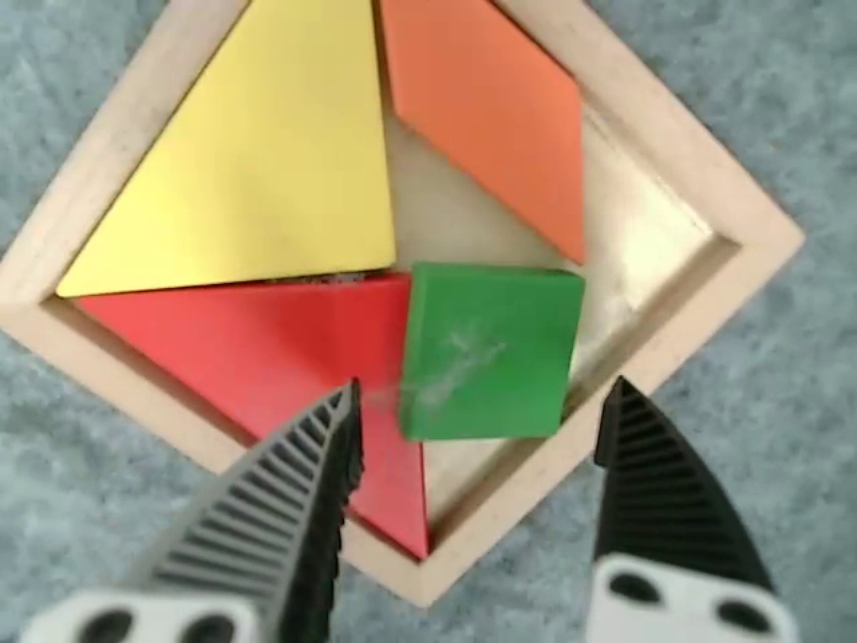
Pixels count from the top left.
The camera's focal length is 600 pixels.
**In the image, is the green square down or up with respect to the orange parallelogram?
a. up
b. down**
b

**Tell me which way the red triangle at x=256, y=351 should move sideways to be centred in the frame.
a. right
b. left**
a

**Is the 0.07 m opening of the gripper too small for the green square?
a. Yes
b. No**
b

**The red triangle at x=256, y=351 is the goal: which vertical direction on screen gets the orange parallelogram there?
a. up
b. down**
b

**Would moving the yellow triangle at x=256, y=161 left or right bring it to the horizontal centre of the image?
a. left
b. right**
b

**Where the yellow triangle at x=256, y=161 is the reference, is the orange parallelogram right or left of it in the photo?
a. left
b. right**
b

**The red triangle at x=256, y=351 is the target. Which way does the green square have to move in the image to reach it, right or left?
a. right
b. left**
b

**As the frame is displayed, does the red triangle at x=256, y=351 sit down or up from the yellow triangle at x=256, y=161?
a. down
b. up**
a

